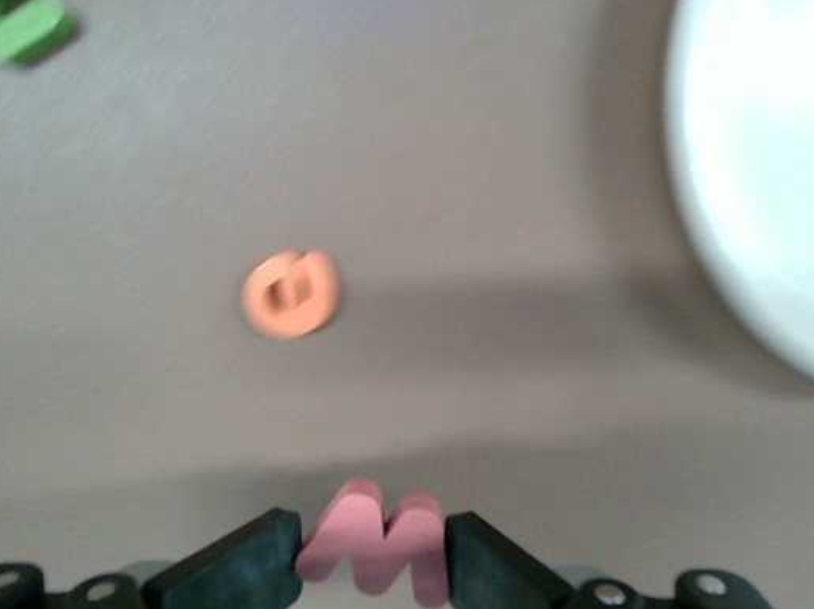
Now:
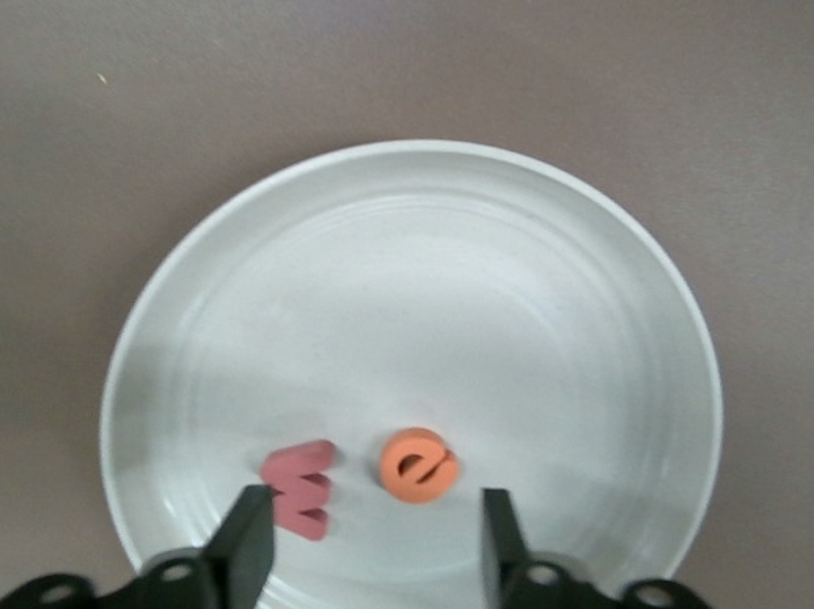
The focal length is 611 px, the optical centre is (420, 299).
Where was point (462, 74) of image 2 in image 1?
out of view
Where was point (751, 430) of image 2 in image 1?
out of view
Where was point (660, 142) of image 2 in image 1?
out of view
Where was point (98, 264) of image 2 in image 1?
[566, 42]
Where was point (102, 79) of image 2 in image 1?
out of view
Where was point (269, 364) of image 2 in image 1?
[772, 72]
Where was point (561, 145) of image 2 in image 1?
out of view
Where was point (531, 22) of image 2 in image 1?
out of view
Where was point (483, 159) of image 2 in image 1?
out of view
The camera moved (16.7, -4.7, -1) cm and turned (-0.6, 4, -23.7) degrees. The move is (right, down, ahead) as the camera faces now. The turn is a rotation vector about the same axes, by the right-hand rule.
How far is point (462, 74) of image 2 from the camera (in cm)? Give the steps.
Same point in image 1: out of view, so can't triangulate
Estimated depth ≈ 19.5 cm
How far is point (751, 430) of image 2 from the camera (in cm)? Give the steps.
Same point in image 1: out of view, so can't triangulate
Estimated depth ≈ 22.9 cm
